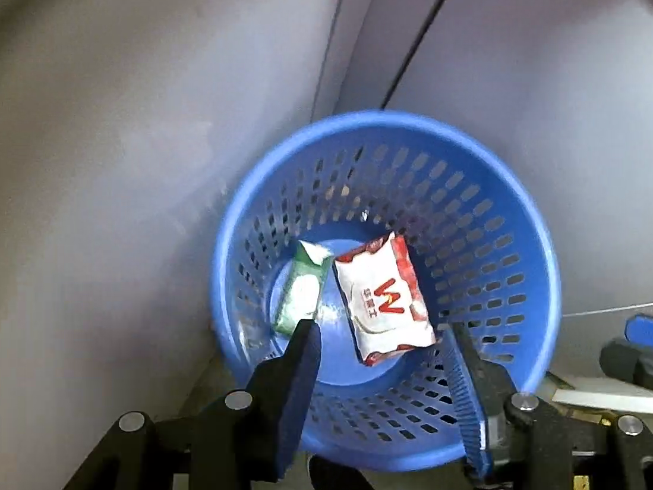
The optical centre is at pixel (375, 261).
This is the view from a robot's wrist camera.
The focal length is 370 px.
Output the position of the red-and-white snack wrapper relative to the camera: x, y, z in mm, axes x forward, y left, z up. (424, -9, -78)
